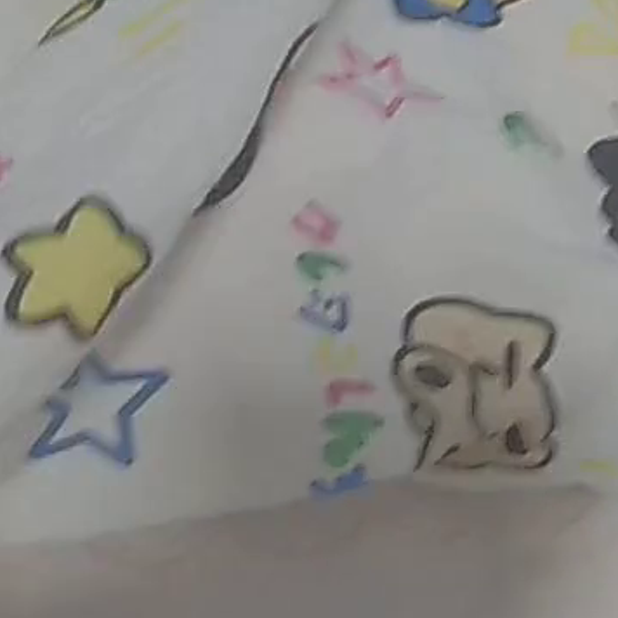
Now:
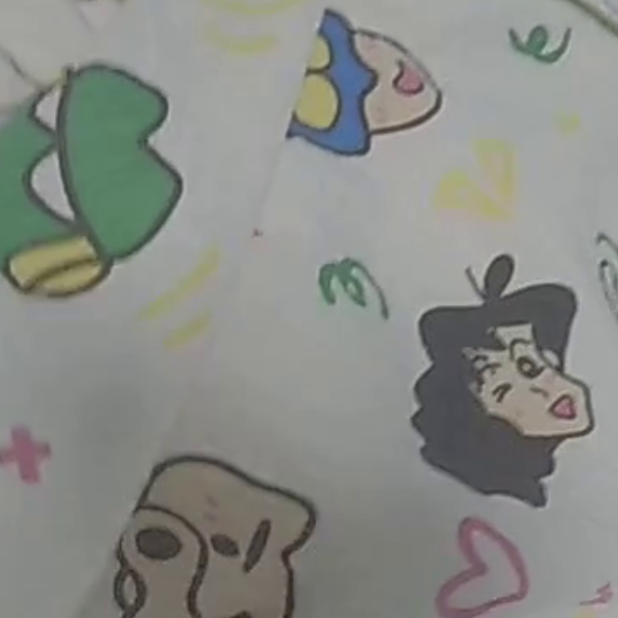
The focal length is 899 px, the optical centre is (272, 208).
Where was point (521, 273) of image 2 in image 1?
out of view
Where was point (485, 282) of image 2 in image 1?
out of view
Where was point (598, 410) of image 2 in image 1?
out of view
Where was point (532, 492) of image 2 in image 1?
out of view
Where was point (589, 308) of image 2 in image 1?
out of view
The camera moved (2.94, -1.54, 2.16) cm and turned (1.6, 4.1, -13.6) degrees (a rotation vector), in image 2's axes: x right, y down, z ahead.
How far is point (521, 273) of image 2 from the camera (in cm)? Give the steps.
Match in image 1: out of view, so can't triangulate
Depth by eye ≈ 21.3 cm
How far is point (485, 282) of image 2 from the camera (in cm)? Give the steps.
Match in image 1: out of view, so can't triangulate
Depth by eye ≈ 21.0 cm
